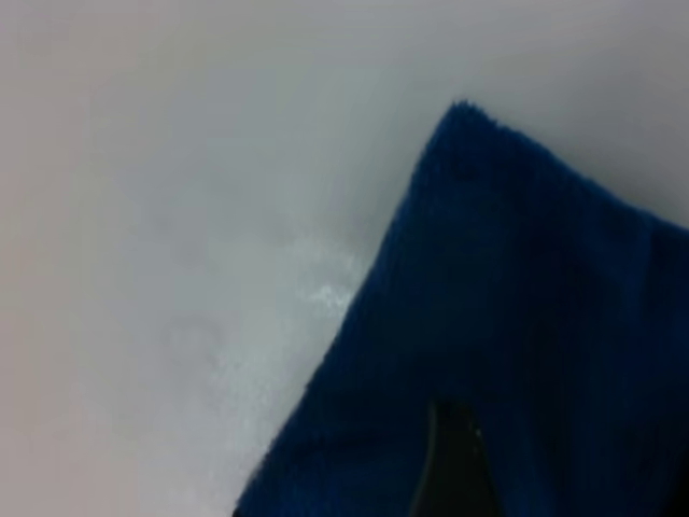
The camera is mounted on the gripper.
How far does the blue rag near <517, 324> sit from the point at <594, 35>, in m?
0.080 meters

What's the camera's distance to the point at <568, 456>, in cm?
15.9 centimeters

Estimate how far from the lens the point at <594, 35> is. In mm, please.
174 millimeters

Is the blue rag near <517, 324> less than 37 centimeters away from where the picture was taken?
yes

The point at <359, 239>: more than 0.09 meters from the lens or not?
yes

